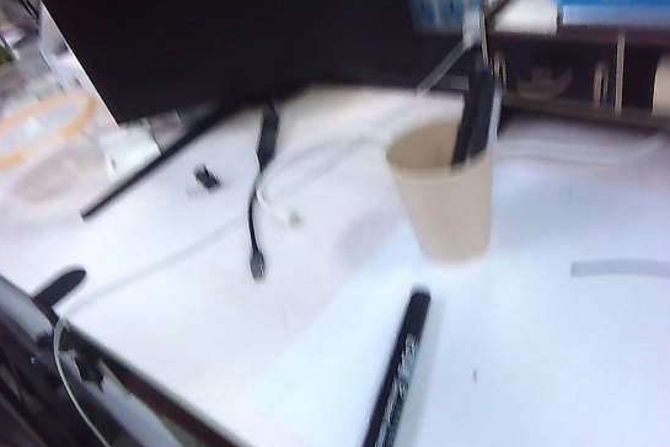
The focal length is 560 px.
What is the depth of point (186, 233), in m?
0.558
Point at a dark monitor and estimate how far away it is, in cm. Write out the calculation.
Location: (171, 30)
Edges: (65, 35), (413, 35)
Span in pixels = 413 - 65 = 348 px
True span ≈ 37.1 cm
Distance from the camera = focal length * true span / span in pixels = 560 * 37.1 / 348 = 59.7 cm
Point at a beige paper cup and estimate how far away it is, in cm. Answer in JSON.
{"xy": [446, 198], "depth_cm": 36.8}
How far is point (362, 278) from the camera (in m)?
0.439
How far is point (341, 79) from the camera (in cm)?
70.6
